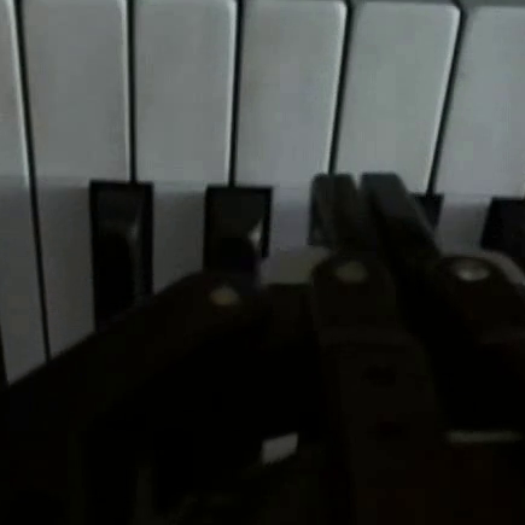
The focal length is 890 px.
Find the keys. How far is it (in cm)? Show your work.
Position in the image: (184, 83)
Endpoints: (135, 130), (231, 130)
Span in pixels = 231 - 135 = 96 px
Real span ≈ 2.2 cm
Distance from the camera = focal length * real span / span in pixels = 890 * 2.2 / 96 = 20.4 cm
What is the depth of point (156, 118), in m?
0.201
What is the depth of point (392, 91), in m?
0.195
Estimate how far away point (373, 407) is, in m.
0.091
